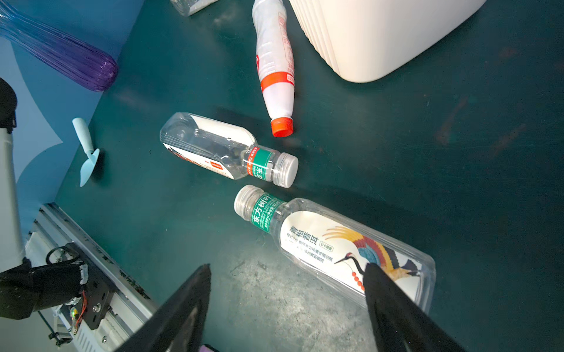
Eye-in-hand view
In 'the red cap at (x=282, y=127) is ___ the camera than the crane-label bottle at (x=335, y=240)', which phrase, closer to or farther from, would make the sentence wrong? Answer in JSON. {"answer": "closer to"}
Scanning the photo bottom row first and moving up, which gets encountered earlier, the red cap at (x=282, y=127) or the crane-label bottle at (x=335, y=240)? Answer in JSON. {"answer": "the crane-label bottle"}
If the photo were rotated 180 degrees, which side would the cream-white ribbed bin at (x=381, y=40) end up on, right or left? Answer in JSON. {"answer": "left"}
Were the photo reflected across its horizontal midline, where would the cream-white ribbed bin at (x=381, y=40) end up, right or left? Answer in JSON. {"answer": "right"}
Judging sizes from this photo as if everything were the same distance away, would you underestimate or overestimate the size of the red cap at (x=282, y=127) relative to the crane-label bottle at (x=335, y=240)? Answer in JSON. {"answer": "underestimate"}
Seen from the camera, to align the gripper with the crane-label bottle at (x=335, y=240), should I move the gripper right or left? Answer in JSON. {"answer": "right"}
